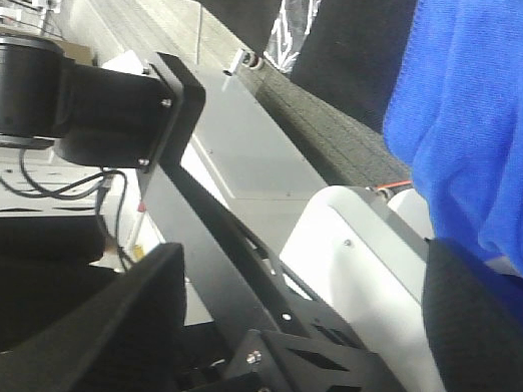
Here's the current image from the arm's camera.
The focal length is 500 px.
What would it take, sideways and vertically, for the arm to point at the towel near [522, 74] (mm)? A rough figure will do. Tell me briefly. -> Just 114 mm to the right and 16 mm up.
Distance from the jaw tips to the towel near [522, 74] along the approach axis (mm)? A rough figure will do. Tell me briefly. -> Something like 146 mm.
